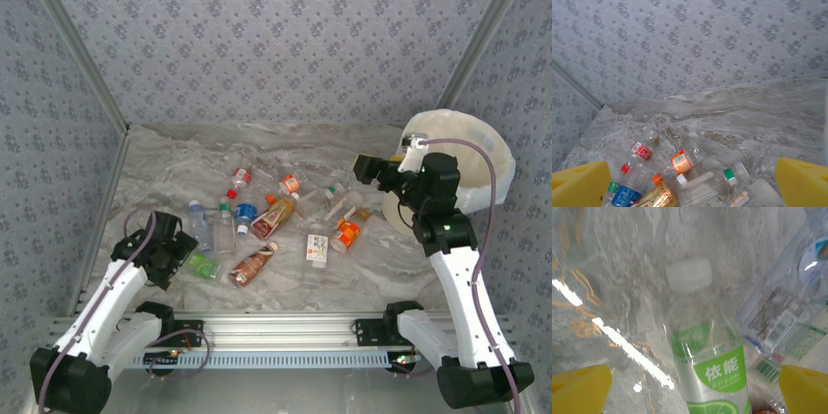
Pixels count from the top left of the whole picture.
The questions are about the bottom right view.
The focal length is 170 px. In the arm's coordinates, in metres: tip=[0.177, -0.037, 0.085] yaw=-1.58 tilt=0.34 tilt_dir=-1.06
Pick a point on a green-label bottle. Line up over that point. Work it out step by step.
Green-label bottle: pixel (718, 376)
Going straight down, the gripper lands at: (683, 351)
Offset right in the picture ≈ 0.025 m
Offset up in the picture ≈ -0.021 m
Picture right, in the arm's axes = (cos(yaw), sin(yaw)) = (cos(-1.58), sin(-1.58)) = (-0.009, -1.000)
Picture up, in the arm's axes = (-sin(yaw), cos(yaw)) = (1.000, -0.009)
Move = offset right * picture right + offset up * picture up = 0.025 * (-0.009, -1.000) + (-0.021) * (1.000, -0.009) = (-0.021, -0.025) m
Goal = tip + move = (0.177, -0.037) + (-0.021, -0.025) = (0.156, -0.062) m
Distance to move = sqrt((-0.021)^2 + (-0.025)^2) = 0.033 m
Already lined up (within 0.02 m)? 0.033 >= 0.02, so no
